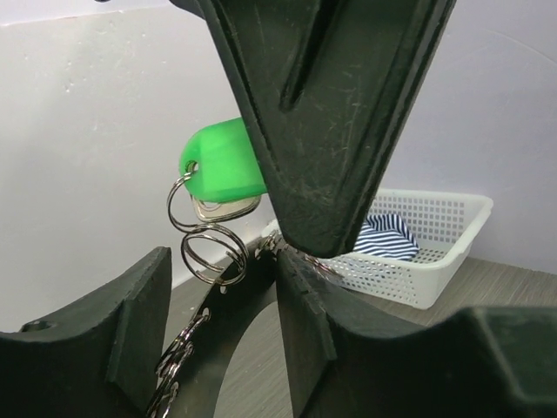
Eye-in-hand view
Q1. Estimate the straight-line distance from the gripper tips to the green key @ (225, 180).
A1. The green key @ (225, 180) is 5.8 centimeters away.

